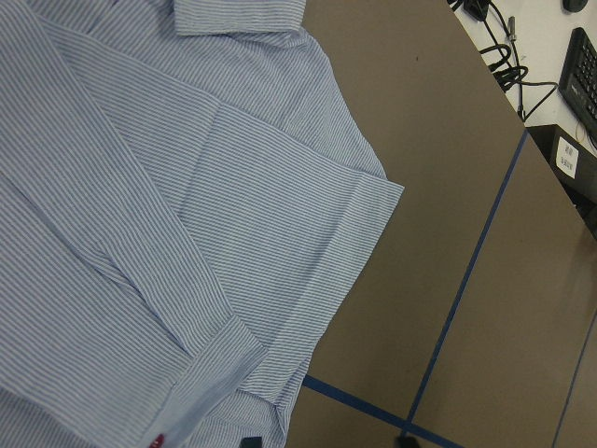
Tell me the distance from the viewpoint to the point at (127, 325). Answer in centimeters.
27.9 cm

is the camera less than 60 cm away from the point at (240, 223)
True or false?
true

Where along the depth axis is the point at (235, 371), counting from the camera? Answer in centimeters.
31.9 cm

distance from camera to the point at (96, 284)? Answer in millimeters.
267 mm

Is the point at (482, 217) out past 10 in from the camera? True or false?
true

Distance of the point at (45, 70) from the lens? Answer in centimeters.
24.1 cm

